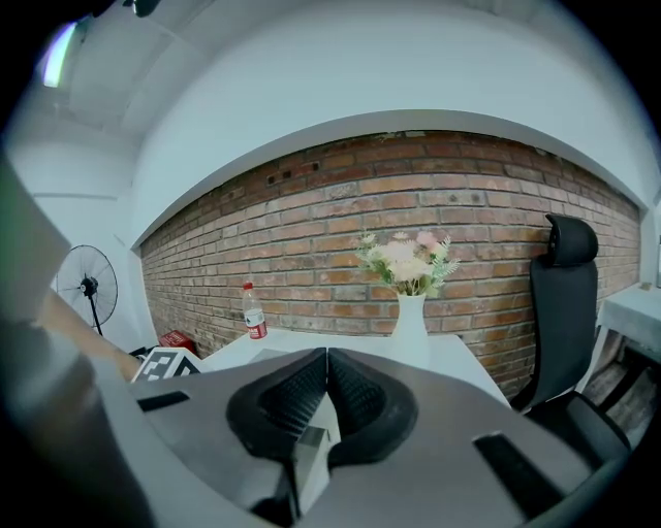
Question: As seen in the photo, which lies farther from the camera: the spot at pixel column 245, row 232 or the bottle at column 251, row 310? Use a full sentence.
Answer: Ranking the spot at pixel column 245, row 232 and the bottle at column 251, row 310 by depth, the farther comes out as the spot at pixel column 245, row 232.

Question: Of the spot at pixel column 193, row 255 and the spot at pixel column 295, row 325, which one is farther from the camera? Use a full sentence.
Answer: Comparing the spot at pixel column 193, row 255 and the spot at pixel column 295, row 325, the more distant object is the spot at pixel column 193, row 255.

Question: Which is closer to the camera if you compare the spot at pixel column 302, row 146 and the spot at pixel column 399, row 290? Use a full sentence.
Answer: The spot at pixel column 302, row 146 and the spot at pixel column 399, row 290 differ in depth, and the closer of them is the spot at pixel column 399, row 290.

